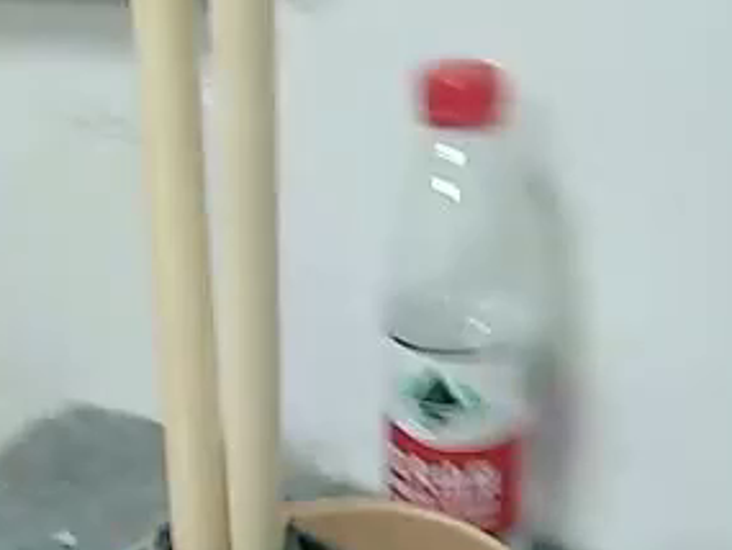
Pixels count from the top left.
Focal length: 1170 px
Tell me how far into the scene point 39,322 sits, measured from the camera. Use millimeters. 649 millimeters.
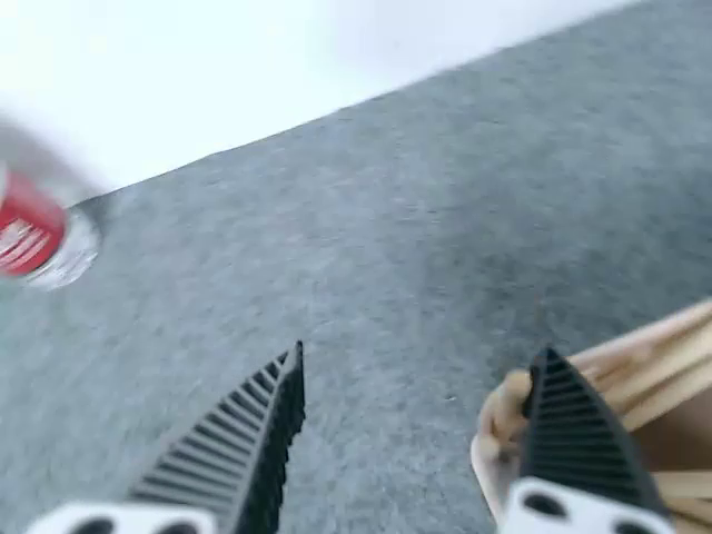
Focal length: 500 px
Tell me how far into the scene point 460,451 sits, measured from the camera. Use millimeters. 262 millimeters.
